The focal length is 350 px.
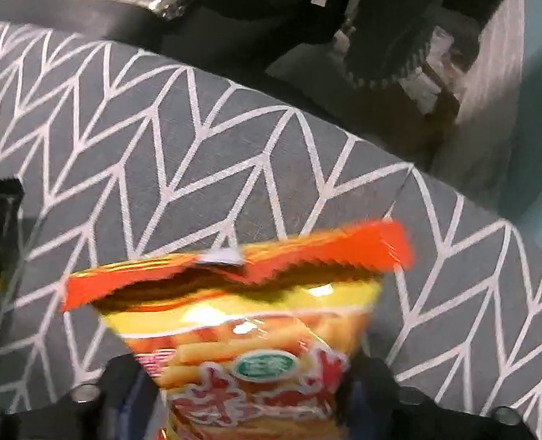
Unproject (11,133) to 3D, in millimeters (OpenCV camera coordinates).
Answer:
(-140, -50, 149)

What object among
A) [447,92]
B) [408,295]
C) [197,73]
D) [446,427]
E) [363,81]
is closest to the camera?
[446,427]

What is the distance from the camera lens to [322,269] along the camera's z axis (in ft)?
0.249

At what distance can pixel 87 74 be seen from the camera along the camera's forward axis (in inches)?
5.96

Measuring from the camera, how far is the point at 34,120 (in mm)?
149

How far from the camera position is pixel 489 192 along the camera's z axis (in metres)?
0.439

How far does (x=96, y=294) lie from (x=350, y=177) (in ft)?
0.327

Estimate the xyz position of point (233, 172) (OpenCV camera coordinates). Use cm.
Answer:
(-1.5, -1.9, 13.7)

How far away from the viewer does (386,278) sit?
12.7 centimetres

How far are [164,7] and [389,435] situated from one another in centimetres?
48.1

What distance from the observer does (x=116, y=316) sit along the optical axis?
7.2 centimetres

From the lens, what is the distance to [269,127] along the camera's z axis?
139 mm

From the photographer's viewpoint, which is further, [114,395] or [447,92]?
[447,92]

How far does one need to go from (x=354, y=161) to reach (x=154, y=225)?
0.273 ft

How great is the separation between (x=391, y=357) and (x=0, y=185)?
0.590 feet

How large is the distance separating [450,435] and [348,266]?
0.161 ft

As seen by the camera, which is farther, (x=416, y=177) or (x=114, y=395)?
(x=416, y=177)

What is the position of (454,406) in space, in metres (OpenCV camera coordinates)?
(0.078, 0.075, 0.116)

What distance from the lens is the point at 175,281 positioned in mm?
75

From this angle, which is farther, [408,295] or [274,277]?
[408,295]

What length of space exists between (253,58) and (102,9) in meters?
0.231

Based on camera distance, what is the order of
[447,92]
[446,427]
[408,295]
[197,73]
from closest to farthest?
[446,427] < [408,295] < [197,73] < [447,92]

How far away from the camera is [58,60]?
15.5cm
